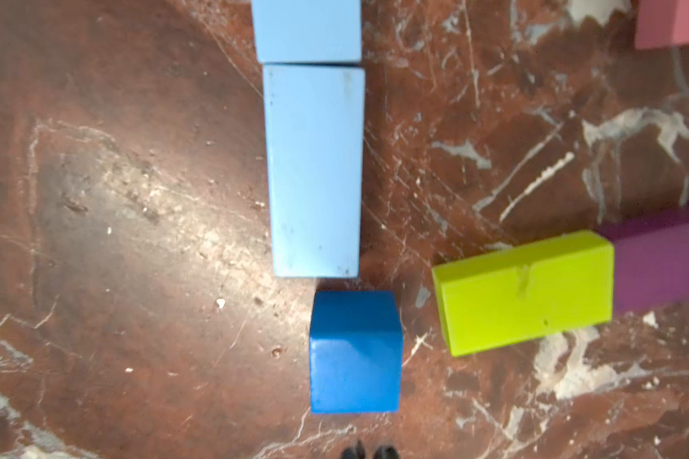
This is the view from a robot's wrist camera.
Which direction, right or left from the camera's perspective, does the light blue block seen at <314, 96> travel if someone pushes it directly toward the lime-green painted wooden brick seen at <538, 289>?
right
Drawing a vertical divider line midway between the lime-green painted wooden brick seen at <538, 289> and the light blue block seen at <314, 96>, which side of it is the light blue block seen at <314, 96> on, left or right?
left
